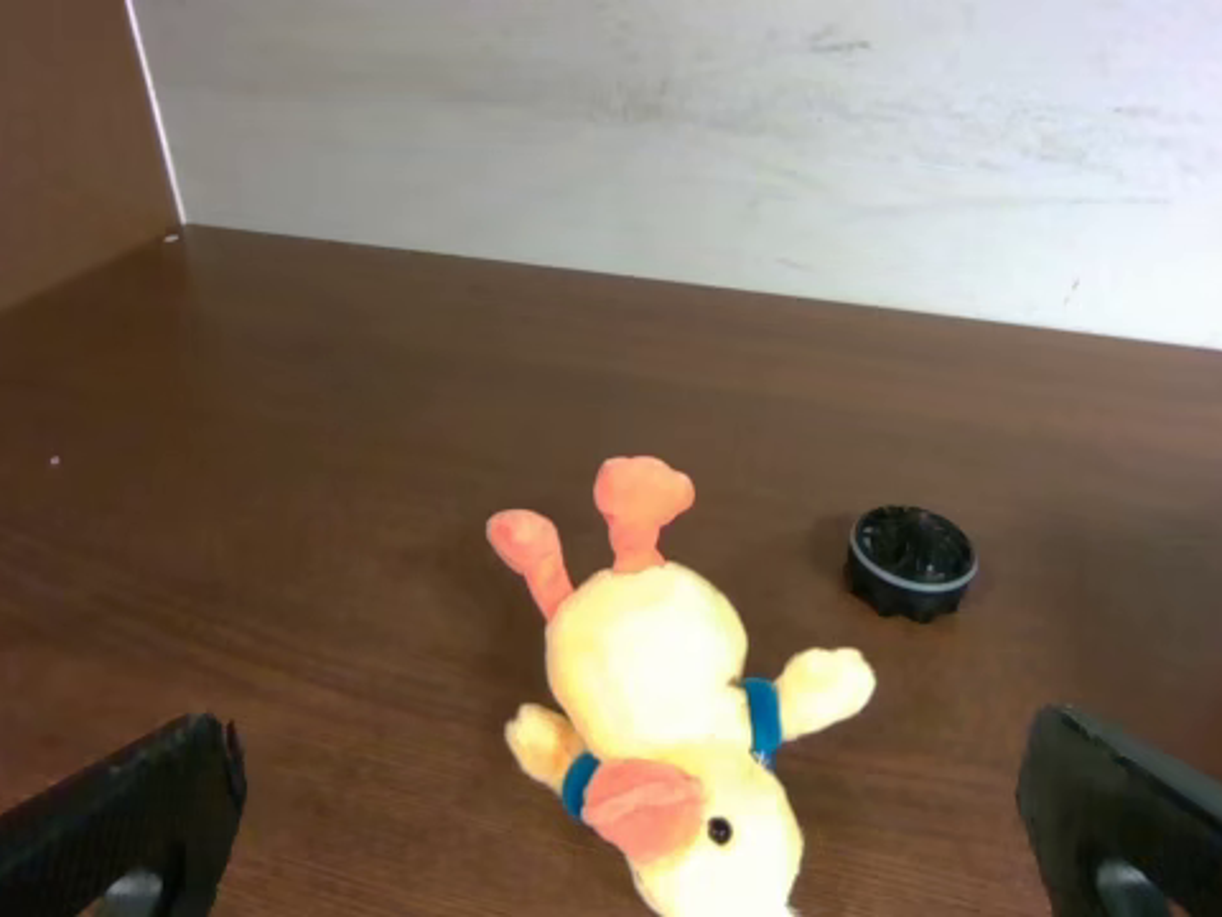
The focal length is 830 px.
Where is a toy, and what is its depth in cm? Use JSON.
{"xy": [653, 762], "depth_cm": 22.8}
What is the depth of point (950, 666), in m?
0.322
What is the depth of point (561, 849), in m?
0.255
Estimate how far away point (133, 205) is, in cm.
65.0
